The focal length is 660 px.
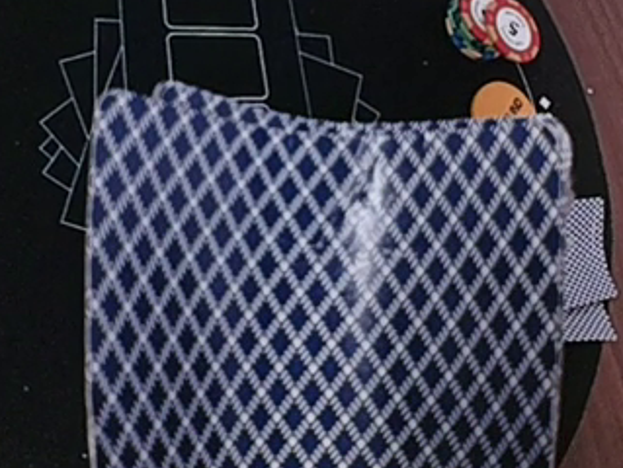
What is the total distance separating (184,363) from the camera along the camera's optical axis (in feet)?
0.21

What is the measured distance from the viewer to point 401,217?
68 mm

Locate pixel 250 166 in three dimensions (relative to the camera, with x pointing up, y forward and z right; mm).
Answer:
(7, 67, -6)

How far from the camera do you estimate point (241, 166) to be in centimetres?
6.7

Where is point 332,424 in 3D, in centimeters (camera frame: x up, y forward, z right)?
(-1.9, 6.5, 0.2)

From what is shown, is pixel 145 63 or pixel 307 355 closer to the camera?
pixel 307 355

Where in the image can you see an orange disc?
[498, 102]

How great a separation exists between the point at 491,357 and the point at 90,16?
25.7 cm

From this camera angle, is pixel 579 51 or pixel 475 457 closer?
pixel 475 457

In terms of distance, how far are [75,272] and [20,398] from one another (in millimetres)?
55

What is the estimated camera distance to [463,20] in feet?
1.11

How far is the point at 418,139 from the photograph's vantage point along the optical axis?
0.225ft

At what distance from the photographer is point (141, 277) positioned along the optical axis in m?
0.06

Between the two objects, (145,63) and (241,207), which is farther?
(145,63)

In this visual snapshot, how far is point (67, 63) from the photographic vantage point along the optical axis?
0.26 meters

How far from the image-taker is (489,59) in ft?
1.19

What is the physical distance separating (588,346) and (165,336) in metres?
0.34

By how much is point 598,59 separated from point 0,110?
0.37 m
